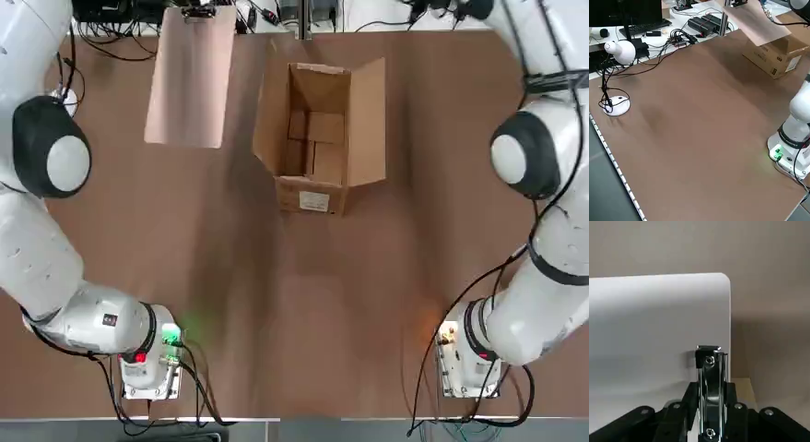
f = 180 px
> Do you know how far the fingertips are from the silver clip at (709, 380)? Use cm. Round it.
2 cm
